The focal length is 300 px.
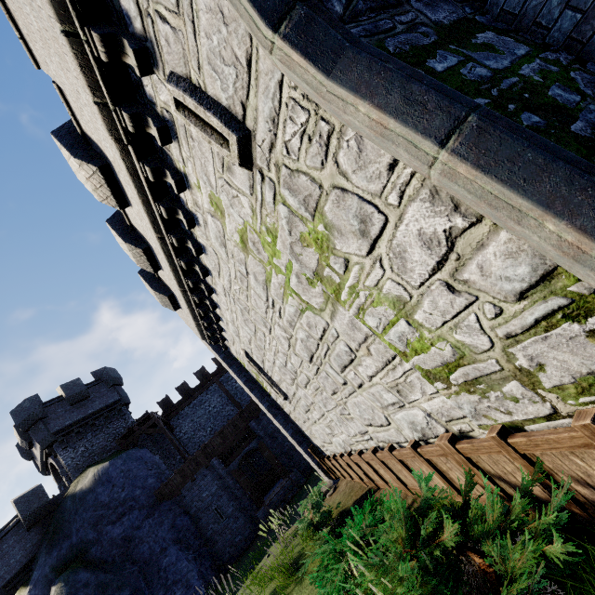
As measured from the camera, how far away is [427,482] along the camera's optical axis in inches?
130

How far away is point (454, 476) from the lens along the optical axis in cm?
443

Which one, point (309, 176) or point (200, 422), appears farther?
point (200, 422)

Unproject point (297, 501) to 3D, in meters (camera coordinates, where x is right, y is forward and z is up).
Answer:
(0.02, 14.42, -9.89)

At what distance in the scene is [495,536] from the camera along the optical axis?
260cm

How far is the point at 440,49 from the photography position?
2689 mm

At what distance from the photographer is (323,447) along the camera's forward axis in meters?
11.3

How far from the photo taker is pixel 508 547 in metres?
2.41

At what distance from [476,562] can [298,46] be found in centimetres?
449

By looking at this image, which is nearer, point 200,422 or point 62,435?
point 62,435

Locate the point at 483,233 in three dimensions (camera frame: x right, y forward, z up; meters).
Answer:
(1.34, 2.14, 0.46)

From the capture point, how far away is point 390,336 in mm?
3738

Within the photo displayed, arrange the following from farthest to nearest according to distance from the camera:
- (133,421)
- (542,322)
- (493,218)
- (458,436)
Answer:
1. (133,421)
2. (458,436)
3. (542,322)
4. (493,218)

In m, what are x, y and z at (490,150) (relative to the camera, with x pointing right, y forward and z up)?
(1.09, 1.68, 0.83)

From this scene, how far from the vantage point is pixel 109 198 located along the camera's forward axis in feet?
25.2

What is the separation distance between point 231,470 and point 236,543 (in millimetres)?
3654

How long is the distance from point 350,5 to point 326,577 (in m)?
8.42

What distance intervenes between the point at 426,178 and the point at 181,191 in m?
4.87

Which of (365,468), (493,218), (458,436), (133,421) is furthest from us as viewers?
(133,421)

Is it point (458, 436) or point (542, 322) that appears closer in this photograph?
point (542, 322)

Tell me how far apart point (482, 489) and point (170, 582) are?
56.9ft

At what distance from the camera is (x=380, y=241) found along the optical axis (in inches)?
114

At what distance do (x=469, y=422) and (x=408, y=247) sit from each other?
97.9 inches
